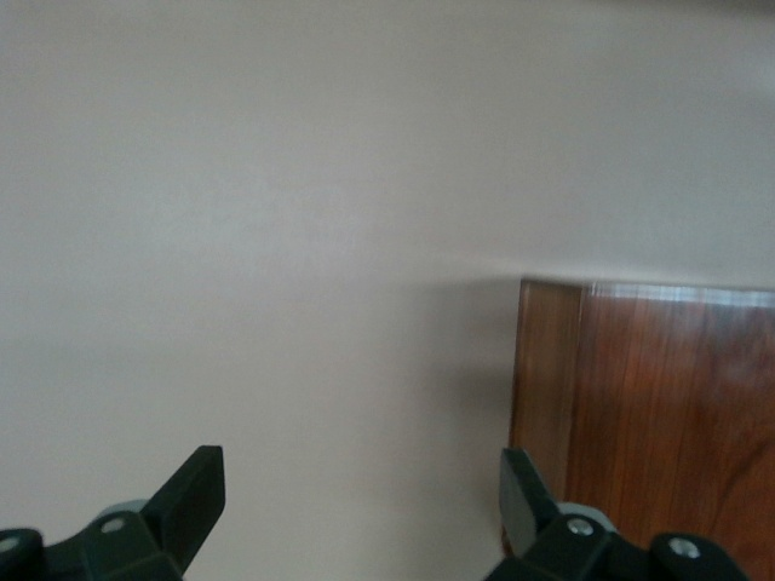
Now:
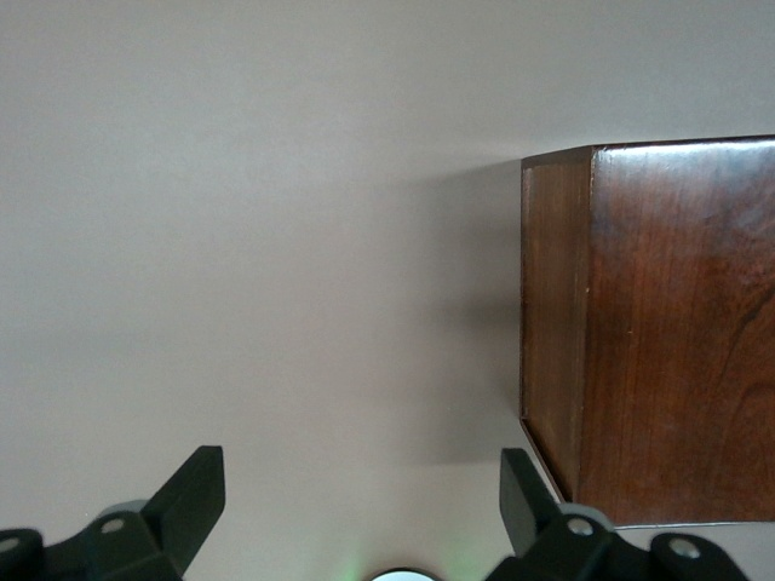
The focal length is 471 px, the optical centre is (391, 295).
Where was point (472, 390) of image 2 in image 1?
[453, 502]
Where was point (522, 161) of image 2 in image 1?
[521, 283]
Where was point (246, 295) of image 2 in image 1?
[237, 375]
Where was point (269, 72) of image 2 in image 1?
[292, 169]
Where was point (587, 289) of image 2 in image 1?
[571, 424]
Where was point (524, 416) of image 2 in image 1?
[505, 539]
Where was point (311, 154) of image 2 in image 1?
[321, 248]
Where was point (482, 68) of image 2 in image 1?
[491, 189]
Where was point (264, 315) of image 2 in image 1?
[252, 397]
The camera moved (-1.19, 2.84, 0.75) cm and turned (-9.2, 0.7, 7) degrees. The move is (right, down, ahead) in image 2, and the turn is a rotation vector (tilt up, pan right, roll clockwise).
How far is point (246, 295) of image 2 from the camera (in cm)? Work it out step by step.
In image 1: (237, 375)
Lens distortion: small
With the camera's turn undone = (237, 375) rotated by (9.2, -0.7, -7) degrees = (240, 317)
Parallax in y = 317 - 295 = 22 px
Pixels from centre = 317 - 295 = 22 px
Depth = (focal length * move down - pixels from centre * move ahead) / parallax = (471 * 2.84 - 22 * 0.75) / 22 = (1337.64 - 16.5) / 22 = 1321.14 / 22 = 60.1 cm
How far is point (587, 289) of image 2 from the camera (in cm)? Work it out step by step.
In image 1: (571, 424)
Lens distortion: small
With the camera's turn undone = (571, 424) rotated by (9.2, -0.7, -7) degrees = (569, 324)
Parallax in y = 324 - 289 = 35 px
Pixels from centre = 324 - 295 = 29 px
Depth = (focal length * move down - pixels from centre * move ahead) / parallax = (471 * 2.84 - 29 * 0.75) / 35 = (1337.64 - 21.75) / 35 = 1315.89 / 35 = 37.6 cm
